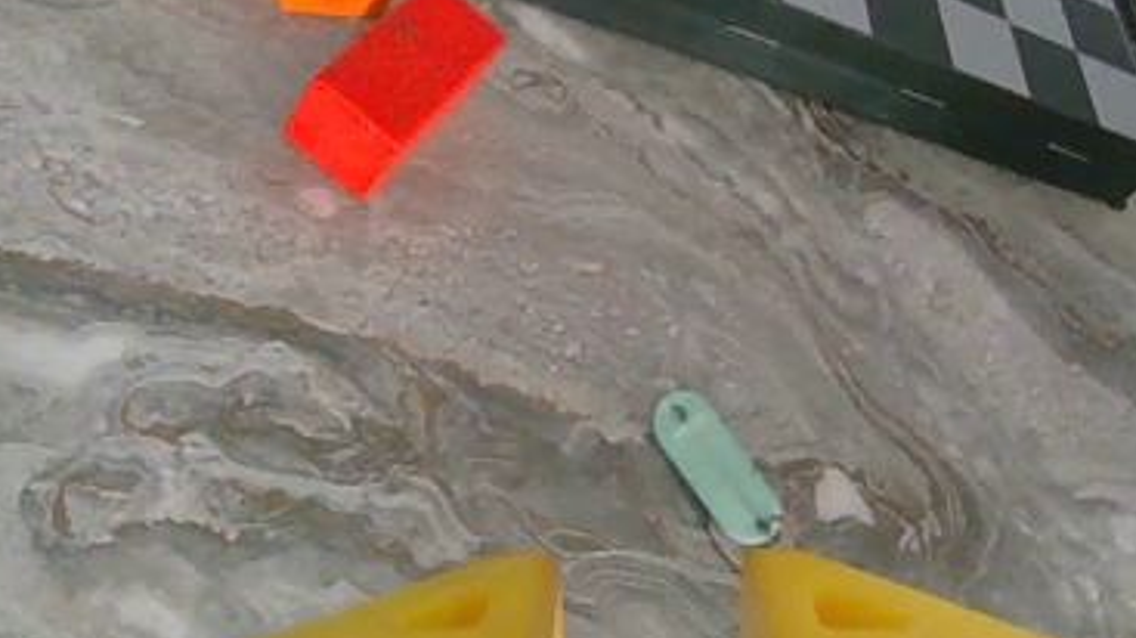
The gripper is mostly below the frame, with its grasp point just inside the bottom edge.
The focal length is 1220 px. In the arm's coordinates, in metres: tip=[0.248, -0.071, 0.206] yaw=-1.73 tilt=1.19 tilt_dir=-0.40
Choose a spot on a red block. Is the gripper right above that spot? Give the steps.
Red block: pixel (391, 85)
Going straight down, the gripper lands: below the picture
Error right in the picture ≈ 0.014 m
Error up in the picture ≈ 0.191 m
Picture right, in the arm's axes = (cos(yaw), sin(yaw)) = (cos(-1.73), sin(-1.73)) = (-0.159, -0.987)
Picture up, in the arm's axes = (-sin(yaw), cos(yaw)) = (0.987, -0.159)
Move = error right × picture right + error up × picture up = 0.014 × (-0.159, -0.987) + 0.191 × (0.987, -0.159) = (0.186, -0.044) m
New position = tip + move = (0.248, -0.071) + (0.186, -0.044) = (0.434, -0.115) m
Distance to move = √(0.186² + (-0.044)²) = 0.191 m
Lined up (within 0.02 m)? 0.191 ≥ 0.02, so no
